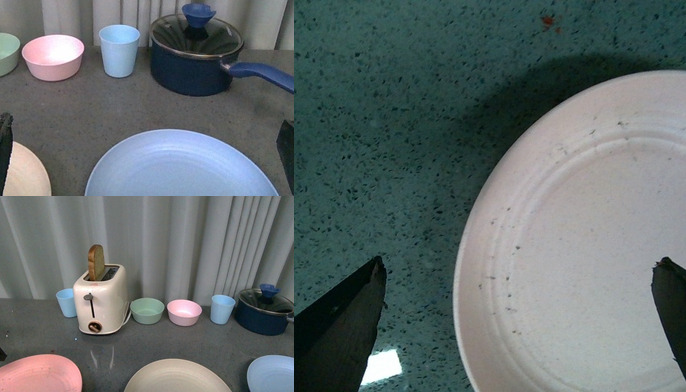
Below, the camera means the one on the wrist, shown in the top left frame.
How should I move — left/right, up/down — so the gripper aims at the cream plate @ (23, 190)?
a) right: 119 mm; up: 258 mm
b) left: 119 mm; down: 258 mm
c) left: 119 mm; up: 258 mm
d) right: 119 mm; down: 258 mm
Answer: b
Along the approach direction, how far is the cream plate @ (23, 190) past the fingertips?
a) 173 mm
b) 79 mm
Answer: a
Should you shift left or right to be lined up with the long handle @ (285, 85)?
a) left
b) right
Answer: b
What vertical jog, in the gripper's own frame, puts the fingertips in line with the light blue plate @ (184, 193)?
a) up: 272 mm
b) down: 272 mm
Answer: b
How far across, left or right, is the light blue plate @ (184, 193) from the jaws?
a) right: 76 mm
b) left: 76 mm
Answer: a
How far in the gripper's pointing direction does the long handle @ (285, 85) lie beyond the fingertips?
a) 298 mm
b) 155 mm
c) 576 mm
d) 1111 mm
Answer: a
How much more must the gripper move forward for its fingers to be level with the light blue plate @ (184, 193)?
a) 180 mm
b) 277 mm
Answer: a
